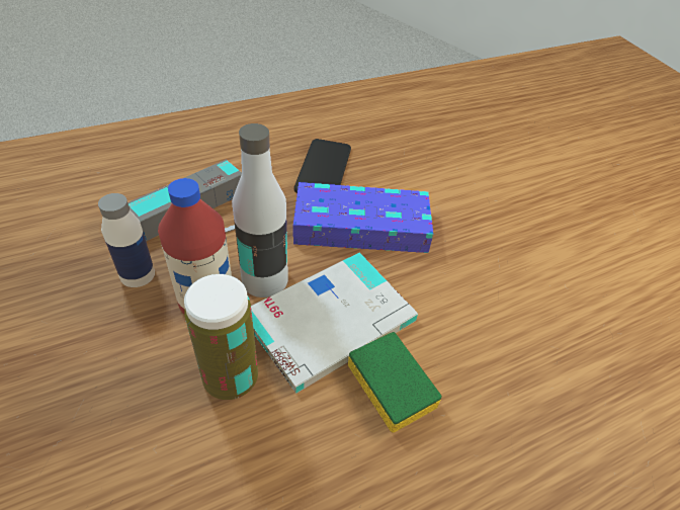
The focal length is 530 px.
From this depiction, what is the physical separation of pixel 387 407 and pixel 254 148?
302mm

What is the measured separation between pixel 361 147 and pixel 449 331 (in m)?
0.39

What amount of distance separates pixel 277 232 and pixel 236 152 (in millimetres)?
325

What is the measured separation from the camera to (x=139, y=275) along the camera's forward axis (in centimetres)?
67.2

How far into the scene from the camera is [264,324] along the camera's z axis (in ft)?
2.09

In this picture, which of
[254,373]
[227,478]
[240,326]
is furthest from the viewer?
[254,373]

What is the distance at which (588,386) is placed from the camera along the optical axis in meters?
0.62

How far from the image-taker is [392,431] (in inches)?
22.31

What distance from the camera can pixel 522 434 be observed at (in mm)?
576

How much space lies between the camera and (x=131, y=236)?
62.5cm

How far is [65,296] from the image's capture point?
0.67 meters

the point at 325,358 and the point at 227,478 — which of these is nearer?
the point at 227,478

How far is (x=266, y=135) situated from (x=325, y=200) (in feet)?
0.77

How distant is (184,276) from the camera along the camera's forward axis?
1.956 feet

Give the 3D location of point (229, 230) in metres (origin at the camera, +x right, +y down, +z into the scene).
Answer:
(-0.156, -0.035, 0.757)

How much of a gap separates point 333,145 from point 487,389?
1.591 ft

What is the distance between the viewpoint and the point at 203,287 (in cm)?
50.1

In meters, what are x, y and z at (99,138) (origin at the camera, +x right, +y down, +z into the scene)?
(-0.392, -0.191, 0.886)

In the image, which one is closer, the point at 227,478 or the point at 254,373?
the point at 227,478

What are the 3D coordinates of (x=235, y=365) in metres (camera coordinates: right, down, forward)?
(-0.104, 0.111, 0.536)

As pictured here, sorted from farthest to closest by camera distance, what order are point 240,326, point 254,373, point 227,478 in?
point 254,373 → point 227,478 → point 240,326

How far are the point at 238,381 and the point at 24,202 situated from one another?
0.45m
